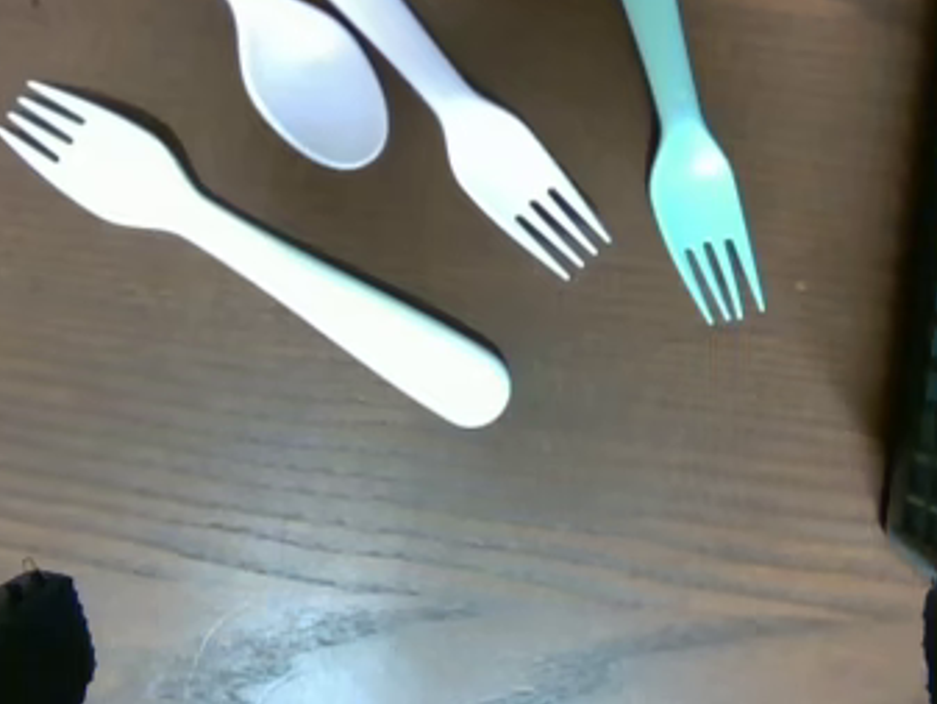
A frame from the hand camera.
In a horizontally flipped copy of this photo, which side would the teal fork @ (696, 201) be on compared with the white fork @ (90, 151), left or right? left
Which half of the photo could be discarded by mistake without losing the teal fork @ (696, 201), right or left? left
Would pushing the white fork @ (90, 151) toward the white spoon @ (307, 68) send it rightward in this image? yes
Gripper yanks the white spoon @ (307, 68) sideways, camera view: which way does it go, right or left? right
